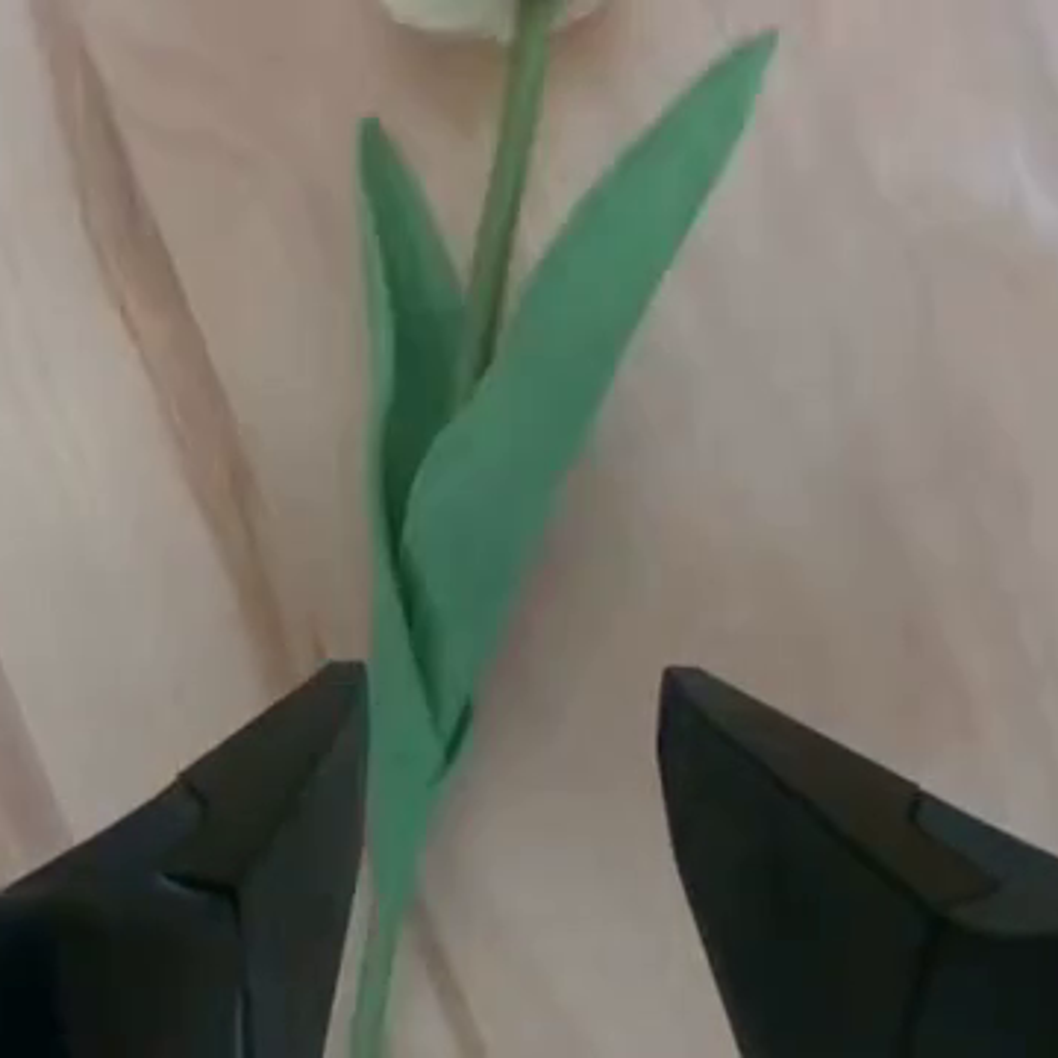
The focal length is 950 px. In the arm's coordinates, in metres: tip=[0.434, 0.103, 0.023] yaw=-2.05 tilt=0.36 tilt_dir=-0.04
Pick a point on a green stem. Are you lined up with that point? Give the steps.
Green stem: pixel (527, 69)
Spot straight below the gripper: (530, 655)
Offset right in the image ≈ -0.001 m
Offset up in the image ≈ 0.083 m
Image right, in the arm's axes = (cos(yaw), sin(yaw)) = (cos(-2.05), sin(-2.05)) = (-0.461, -0.887)
Image up, in the arm's axes = (-sin(yaw), cos(yaw)) = (0.887, -0.461)
Move = offset right × image right + offset up × image up = -0.001 × (-0.461, -0.887) + 0.083 × (0.887, -0.461) = (0.074, -0.037) m
Goal = tip + move = (0.434, 0.103) + (0.074, -0.037) = (0.508, 0.066) m
Length of the move = √(0.074² + (-0.037)²) = 0.083 m
Lined up (within 0.02 m)? 0.083 ≥ 0.02, so no
